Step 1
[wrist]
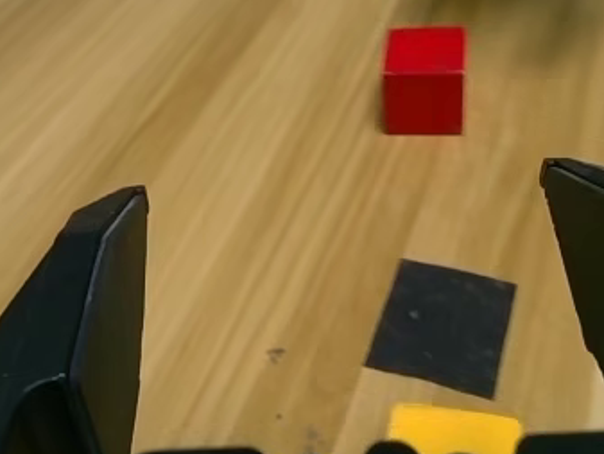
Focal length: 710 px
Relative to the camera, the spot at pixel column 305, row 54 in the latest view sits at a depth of forty-two centimetres.
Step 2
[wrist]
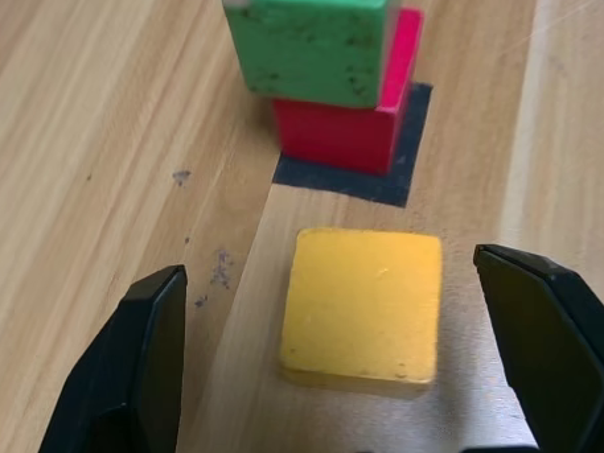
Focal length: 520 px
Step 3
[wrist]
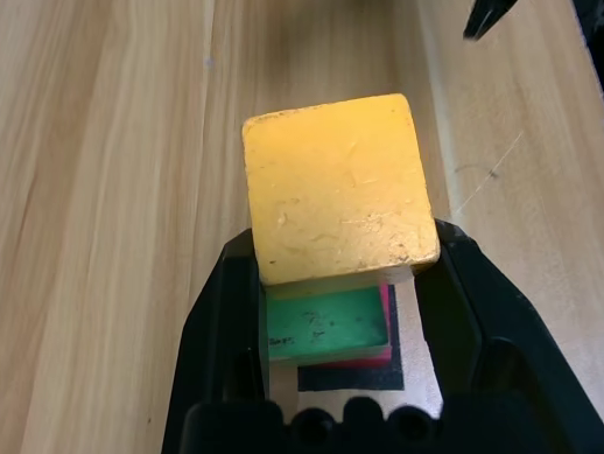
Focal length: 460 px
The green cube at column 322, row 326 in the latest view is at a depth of fifteen centimetres.
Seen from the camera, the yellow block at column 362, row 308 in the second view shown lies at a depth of thirteen centimetres.
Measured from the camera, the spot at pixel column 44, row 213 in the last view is twenty-six centimetres away.
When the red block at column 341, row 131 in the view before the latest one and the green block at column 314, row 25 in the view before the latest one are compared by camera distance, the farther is the red block.
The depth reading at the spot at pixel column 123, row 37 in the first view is forty-six centimetres.
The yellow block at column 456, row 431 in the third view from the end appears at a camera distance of twenty-two centimetres.
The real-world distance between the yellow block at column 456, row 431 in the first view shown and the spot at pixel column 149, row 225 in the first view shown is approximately eighteen centimetres.
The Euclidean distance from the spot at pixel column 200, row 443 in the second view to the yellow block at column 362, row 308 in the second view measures seven centimetres.
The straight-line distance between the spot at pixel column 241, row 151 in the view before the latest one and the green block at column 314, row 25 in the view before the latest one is eight centimetres.
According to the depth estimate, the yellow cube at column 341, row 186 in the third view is eleven centimetres from the camera.
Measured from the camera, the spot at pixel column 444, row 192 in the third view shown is twenty-five centimetres away.
